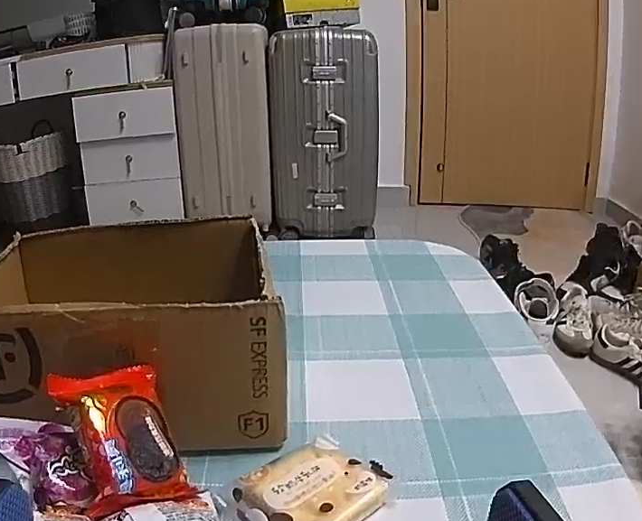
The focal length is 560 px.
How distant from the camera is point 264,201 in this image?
210.7 centimetres

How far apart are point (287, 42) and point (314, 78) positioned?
6.38 inches

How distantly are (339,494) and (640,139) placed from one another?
2629mm

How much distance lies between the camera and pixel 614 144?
2570 millimetres

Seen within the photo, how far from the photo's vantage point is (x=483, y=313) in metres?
0.56

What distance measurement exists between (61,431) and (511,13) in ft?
9.00

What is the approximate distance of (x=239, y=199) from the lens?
6.894 ft

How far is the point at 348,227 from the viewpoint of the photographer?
216.1 cm

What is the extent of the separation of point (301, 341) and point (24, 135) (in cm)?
206.1

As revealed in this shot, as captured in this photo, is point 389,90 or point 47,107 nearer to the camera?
point 47,107

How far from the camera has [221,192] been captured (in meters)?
2.09

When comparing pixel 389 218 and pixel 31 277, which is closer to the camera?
pixel 31 277

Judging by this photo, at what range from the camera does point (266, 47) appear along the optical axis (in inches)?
75.39

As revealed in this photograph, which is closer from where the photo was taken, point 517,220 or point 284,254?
point 284,254

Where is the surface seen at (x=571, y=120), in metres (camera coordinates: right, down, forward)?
(1.315, -0.756, 2.631)

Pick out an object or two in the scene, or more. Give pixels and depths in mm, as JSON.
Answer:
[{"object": "purple packet", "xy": [45, 460], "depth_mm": 260}, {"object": "open-topped box", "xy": [119, 332], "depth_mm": 310}, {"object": "counter", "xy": [413, 359], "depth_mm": 475}, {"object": "red cookie packet", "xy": [124, 438], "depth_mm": 264}, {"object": "cream-coloured wrapped cake", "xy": [312, 493], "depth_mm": 305}]

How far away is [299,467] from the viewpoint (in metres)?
0.33

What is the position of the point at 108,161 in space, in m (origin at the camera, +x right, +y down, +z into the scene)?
(-0.815, -0.404, 2.026)
